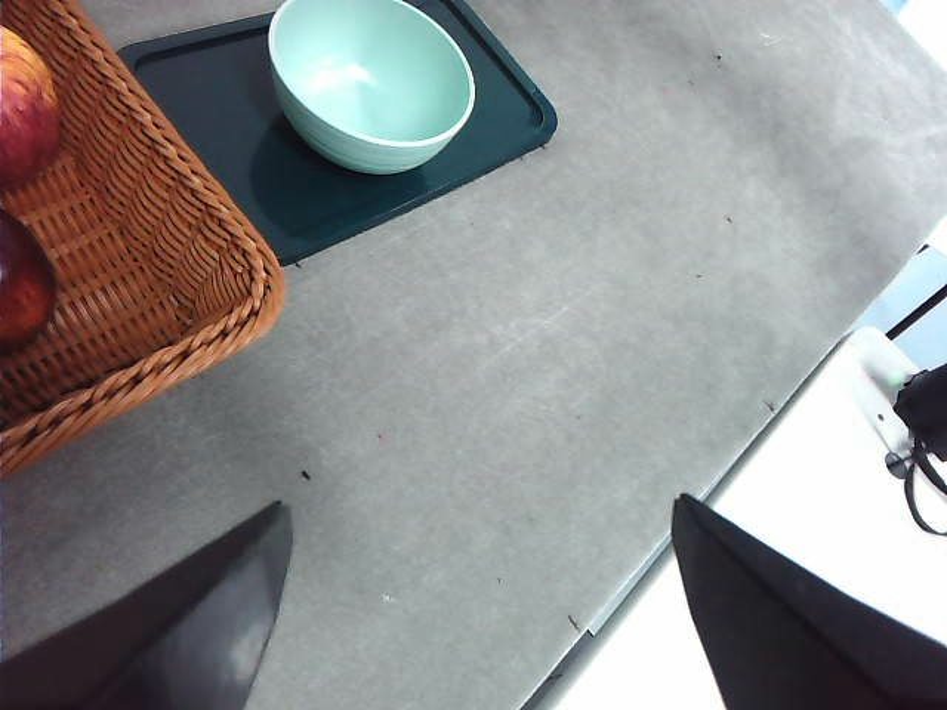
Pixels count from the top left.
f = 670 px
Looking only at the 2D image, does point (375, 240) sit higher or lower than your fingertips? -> Higher
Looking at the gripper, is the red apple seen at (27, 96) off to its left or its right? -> Left
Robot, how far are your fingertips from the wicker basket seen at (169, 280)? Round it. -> 28 cm
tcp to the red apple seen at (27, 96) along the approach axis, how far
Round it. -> 21 cm
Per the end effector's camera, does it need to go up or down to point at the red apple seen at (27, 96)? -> Up
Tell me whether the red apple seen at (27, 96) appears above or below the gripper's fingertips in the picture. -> Above
